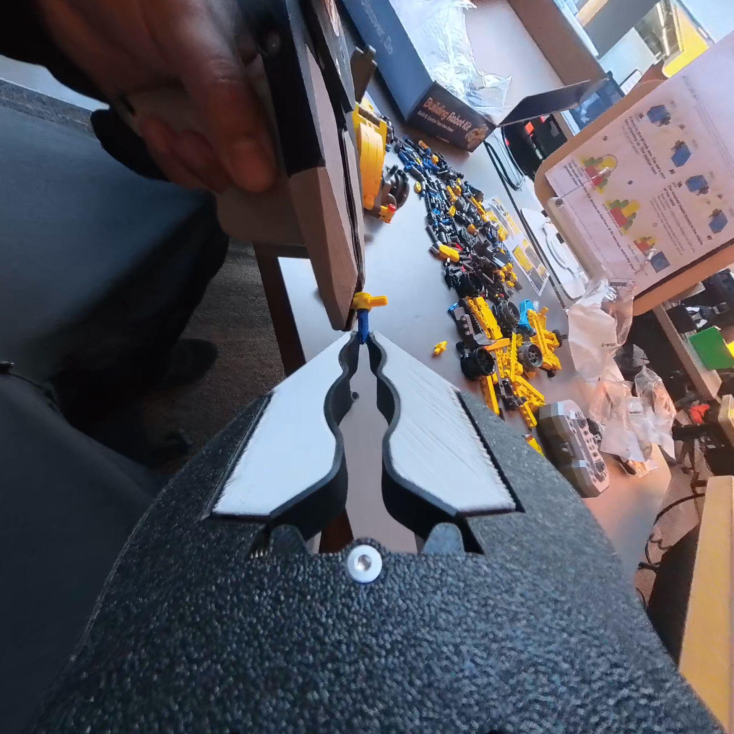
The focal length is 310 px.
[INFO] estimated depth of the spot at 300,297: 224 millimetres
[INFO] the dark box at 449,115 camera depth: 466 millimetres
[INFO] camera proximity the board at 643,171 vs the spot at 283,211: the spot at 283,211
